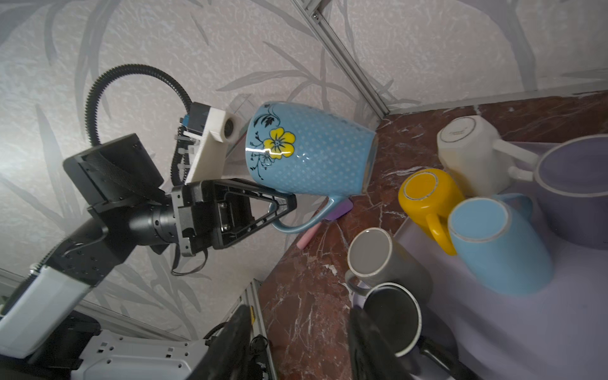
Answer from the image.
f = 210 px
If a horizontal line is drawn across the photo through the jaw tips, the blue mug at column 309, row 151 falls above it.
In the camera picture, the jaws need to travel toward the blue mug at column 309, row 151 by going up.
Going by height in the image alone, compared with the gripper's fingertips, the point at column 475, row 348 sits lower.
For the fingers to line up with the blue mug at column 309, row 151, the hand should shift 1.3 cm right.
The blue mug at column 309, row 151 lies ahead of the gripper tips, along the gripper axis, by 10.7 cm.
